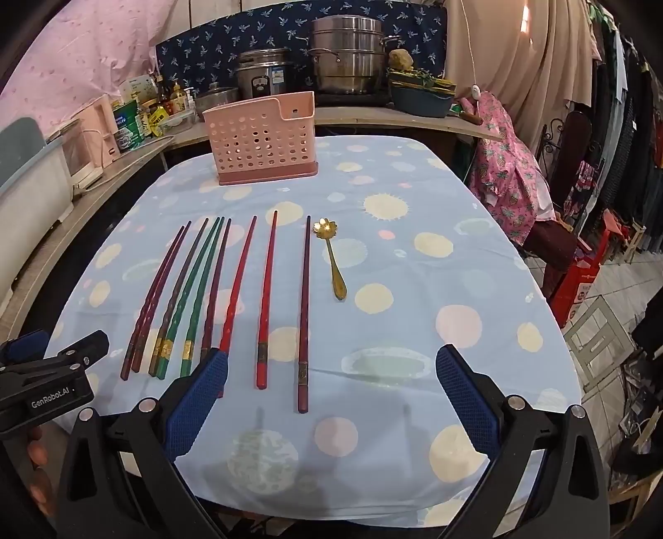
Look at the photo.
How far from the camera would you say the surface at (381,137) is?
57.9 centimetres

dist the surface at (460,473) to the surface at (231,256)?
31.0 centimetres

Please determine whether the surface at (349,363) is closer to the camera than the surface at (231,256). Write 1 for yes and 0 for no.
1

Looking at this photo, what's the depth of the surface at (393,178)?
40.1 centimetres

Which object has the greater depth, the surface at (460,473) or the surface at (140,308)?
the surface at (140,308)

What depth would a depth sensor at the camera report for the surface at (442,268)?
25.8 centimetres

